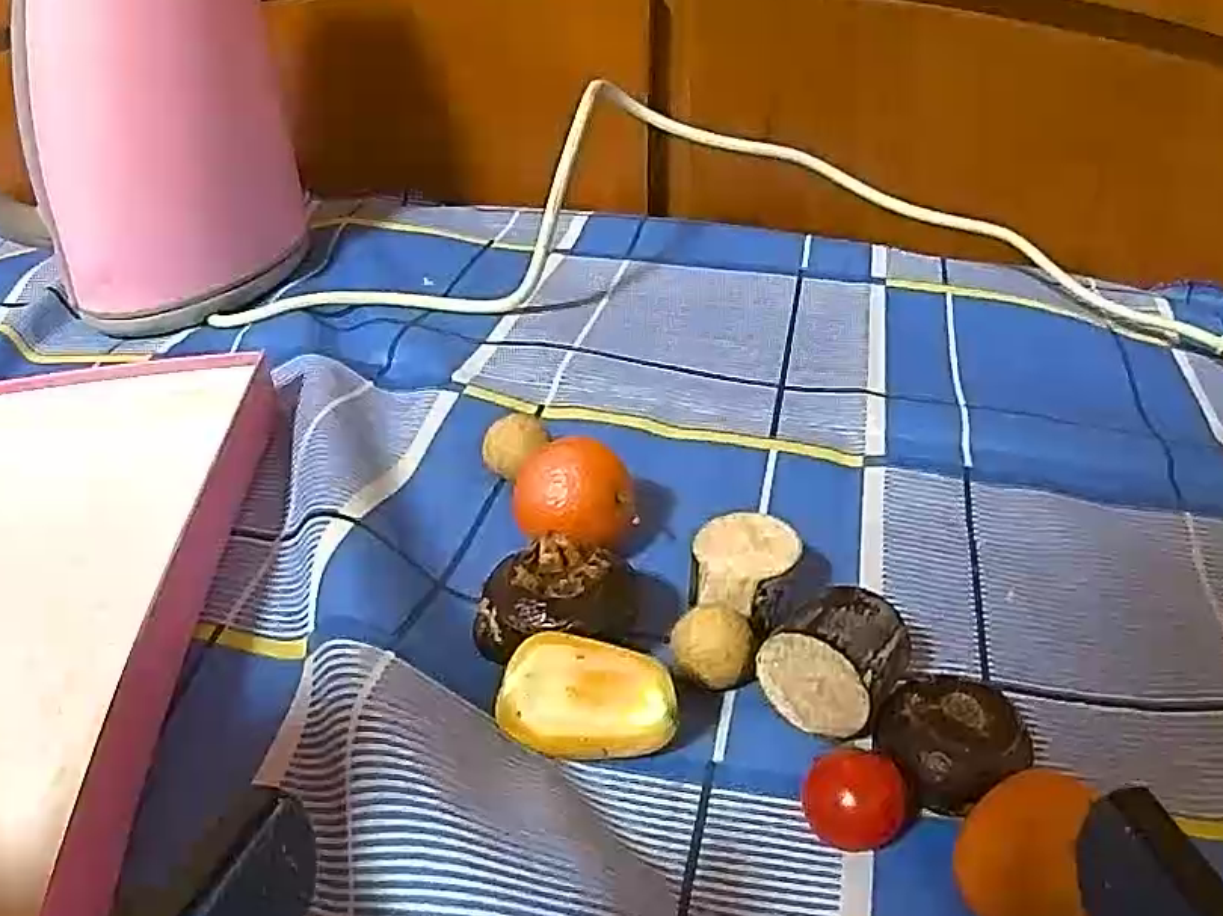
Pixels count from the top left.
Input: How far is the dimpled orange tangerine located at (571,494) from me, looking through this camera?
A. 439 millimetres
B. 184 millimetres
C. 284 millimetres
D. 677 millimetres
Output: C.
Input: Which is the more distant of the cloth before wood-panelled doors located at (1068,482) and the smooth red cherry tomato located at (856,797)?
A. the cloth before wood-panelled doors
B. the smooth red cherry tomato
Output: A.
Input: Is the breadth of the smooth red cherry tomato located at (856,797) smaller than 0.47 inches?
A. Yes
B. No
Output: B.
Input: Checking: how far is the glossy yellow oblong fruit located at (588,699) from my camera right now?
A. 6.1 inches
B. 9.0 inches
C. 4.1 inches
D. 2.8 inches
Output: B.
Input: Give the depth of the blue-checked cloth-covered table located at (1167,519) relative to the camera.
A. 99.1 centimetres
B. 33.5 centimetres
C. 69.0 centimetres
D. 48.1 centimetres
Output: B.
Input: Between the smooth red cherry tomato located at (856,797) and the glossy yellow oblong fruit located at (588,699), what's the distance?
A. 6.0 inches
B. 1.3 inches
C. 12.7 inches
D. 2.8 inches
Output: D.
